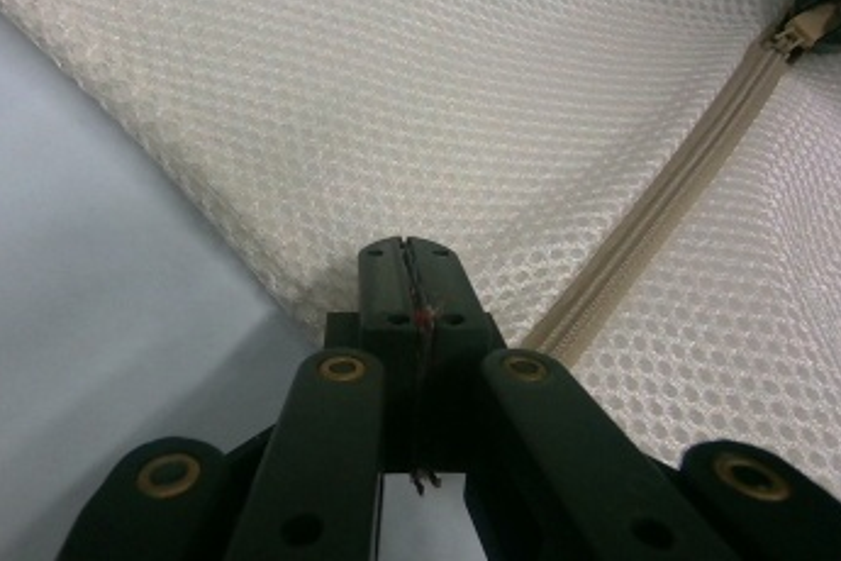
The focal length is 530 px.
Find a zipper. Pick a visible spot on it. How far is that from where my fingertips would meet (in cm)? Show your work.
Where the fingertips would meet: at (400, 278), depth ≈ 11.2 cm
Zipper: at (566, 328), depth ≈ 10.5 cm
Ahead = object depth - fingertip depth = 10.5 - 11.2 = -0.7 cm
Right of the fingertips ≈ 3.2 cm
Down from the fingertips ≈ 1.0 cm
Straight-line distance = sqrt(ahead^2 + right^2 + down^2) = sqrt((-0.7)^2 + 3.2^2 + 1.0^2) = 3.4 cm
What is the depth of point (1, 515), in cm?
8.8
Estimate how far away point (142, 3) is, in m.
0.126
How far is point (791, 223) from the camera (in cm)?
14.8
